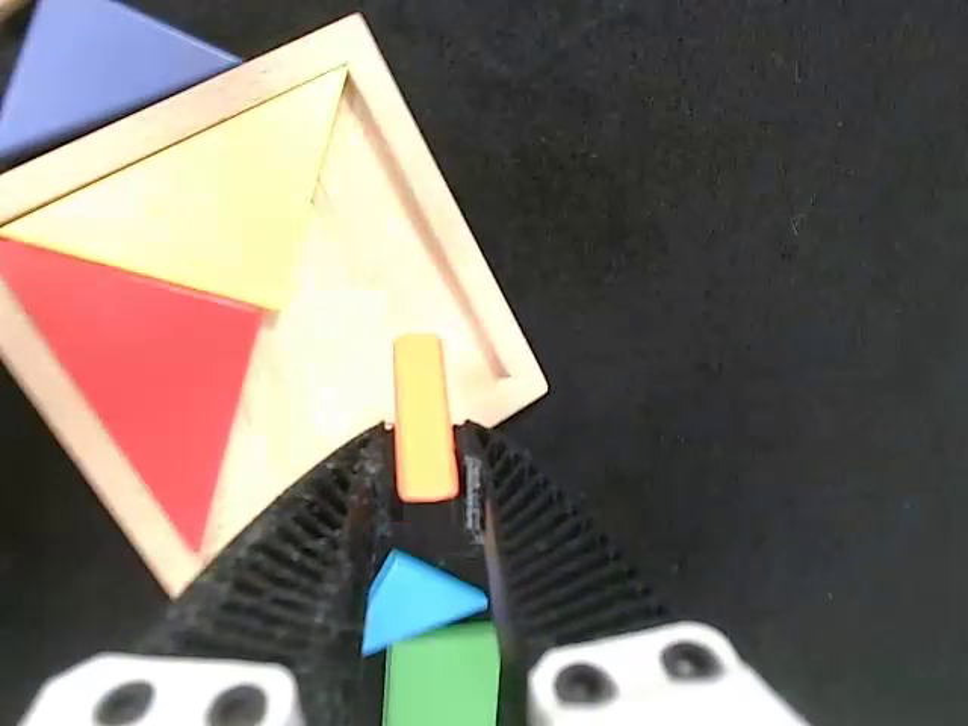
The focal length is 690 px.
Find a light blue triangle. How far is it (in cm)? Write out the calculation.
Position in the image: (413, 595)
Endpoints: (397, 550), (427, 631)
Apparent size = sqrt((427 - 397)^2 + (631 - 550)^2) = 86 px
Real size ≈ 2.8 cm
Depth = focal length * real size / apparent size = 690 * 2.8 / 86 = 22.5 cm
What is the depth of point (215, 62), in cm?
18.4
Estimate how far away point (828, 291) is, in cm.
25.5
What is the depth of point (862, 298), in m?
0.26
